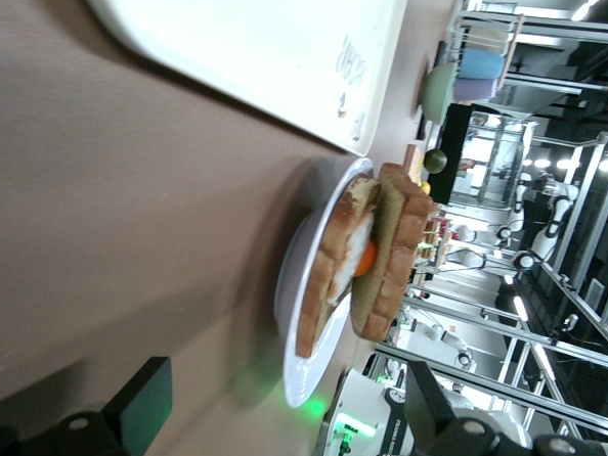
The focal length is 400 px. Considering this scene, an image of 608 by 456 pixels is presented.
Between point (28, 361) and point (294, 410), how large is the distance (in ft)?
1.322

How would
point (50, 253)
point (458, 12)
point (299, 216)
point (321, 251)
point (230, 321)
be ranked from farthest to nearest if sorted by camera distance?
point (458, 12)
point (299, 216)
point (321, 251)
point (230, 321)
point (50, 253)

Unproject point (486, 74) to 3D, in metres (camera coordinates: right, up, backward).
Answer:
(0.506, 0.427, -1.081)

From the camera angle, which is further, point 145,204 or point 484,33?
point 484,33

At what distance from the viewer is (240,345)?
0.269 meters

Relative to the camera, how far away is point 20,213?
0.349 ft

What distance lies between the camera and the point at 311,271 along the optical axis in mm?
288

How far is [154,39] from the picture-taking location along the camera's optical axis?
0.412 ft

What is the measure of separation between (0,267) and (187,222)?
0.260ft

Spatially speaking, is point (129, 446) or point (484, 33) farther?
point (484, 33)

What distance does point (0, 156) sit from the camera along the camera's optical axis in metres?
0.098

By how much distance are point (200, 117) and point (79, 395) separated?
11.5 centimetres

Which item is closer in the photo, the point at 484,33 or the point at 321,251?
the point at 321,251

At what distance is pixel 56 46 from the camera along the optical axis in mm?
104

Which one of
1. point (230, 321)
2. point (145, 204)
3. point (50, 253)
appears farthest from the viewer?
point (230, 321)

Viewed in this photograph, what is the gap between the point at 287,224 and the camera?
0.297 metres

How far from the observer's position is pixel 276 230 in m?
0.280

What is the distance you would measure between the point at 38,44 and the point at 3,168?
0.105ft

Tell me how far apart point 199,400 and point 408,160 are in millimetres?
780

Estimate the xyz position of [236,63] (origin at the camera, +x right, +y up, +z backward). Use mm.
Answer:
(-30, 73, -177)

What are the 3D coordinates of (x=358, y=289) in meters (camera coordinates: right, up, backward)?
(0.049, -0.056, -0.357)

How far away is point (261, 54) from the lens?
0.642 ft

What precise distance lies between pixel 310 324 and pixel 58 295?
0.696 feet
